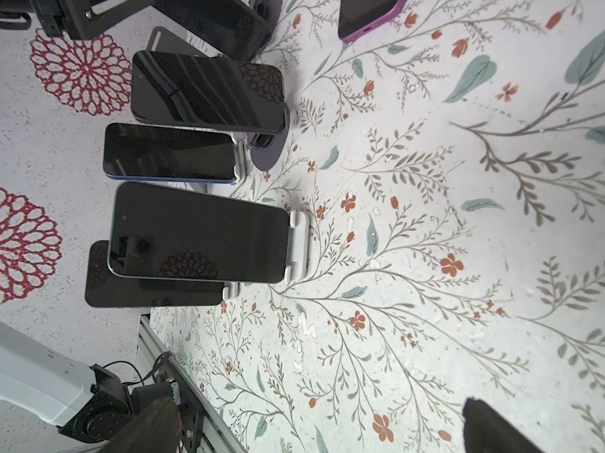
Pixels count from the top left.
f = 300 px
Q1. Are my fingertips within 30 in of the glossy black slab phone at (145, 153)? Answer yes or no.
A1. Yes

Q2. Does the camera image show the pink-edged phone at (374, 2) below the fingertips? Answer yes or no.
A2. No

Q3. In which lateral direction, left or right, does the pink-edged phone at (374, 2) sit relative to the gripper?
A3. Right

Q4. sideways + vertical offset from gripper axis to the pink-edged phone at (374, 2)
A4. 4.8 cm right, then 14.4 cm up

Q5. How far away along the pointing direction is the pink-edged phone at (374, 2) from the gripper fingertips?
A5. 25.1 cm

